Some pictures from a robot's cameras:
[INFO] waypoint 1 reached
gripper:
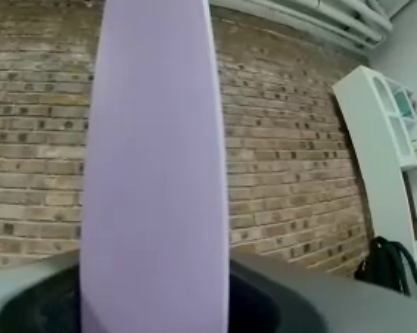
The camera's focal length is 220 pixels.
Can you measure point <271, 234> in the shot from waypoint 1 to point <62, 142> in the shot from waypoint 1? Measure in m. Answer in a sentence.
The estimated distance from point <62, 142> in the shot from waypoint 1 to point <271, 234> in the shot from waypoint 1 is 0.985 m.
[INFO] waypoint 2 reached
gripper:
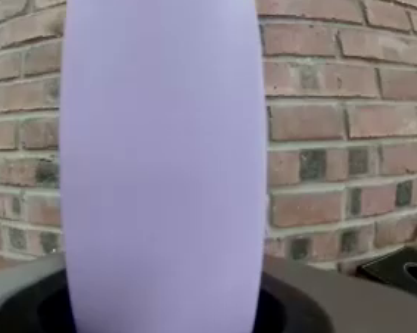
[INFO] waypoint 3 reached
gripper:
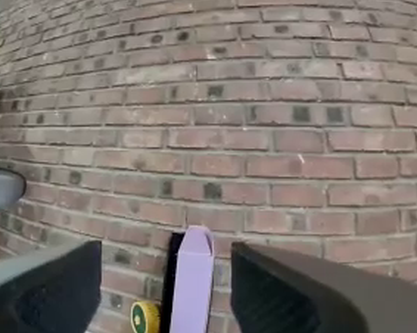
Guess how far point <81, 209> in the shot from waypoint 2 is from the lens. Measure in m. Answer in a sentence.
The camera sees point <81, 209> in the shot from waypoint 2 at a depth of 0.058 m.
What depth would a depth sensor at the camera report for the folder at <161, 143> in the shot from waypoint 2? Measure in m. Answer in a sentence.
The distance between the lens and the folder at <161, 143> in the shot from waypoint 2 is 0.059 m.
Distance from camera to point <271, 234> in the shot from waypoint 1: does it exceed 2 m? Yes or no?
No.
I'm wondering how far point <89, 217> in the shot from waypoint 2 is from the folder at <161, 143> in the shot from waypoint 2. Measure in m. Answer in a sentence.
The segment joining the folder at <161, 143> in the shot from waypoint 2 and point <89, 217> in the shot from waypoint 2 has a length of 0.030 m.
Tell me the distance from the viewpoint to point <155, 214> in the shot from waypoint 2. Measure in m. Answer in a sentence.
Measured from the camera, point <155, 214> in the shot from waypoint 2 is 0.061 m away.
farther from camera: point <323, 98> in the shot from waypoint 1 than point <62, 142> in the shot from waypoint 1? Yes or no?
Yes.
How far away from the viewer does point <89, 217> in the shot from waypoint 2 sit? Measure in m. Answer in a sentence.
The camera is separated from point <89, 217> in the shot from waypoint 2 by 0.058 m.
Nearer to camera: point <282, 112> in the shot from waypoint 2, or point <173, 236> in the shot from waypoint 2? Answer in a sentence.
The nearer to the camera, of point <282, 112> in the shot from waypoint 2 and point <173, 236> in the shot from waypoint 2, is point <173, 236> in the shot from waypoint 2.
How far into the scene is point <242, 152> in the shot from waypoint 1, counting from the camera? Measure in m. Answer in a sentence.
The scene depth at point <242, 152> in the shot from waypoint 1 is 1.078 m.
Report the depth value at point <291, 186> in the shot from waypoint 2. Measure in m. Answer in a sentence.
The camera sees point <291, 186> in the shot from waypoint 2 at a depth of 0.308 m.
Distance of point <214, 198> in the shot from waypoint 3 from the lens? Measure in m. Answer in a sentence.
The z-distance from the camera to point <214, 198> in the shot from waypoint 3 is 0.497 m.
